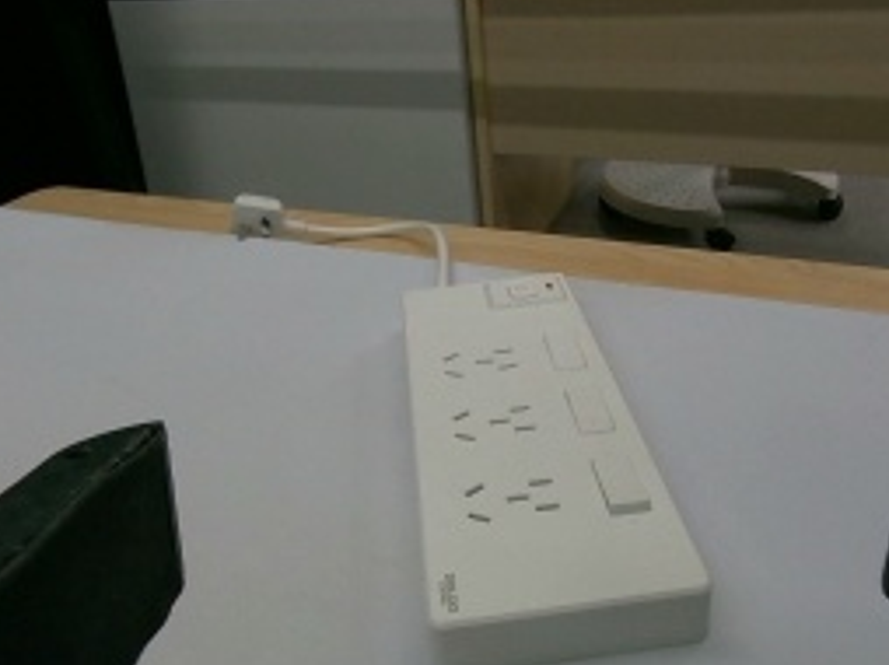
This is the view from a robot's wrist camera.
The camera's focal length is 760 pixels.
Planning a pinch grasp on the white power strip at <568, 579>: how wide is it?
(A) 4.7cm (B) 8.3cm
(B) 8.3cm
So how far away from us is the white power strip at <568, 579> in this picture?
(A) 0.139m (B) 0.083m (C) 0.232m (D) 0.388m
(C) 0.232m
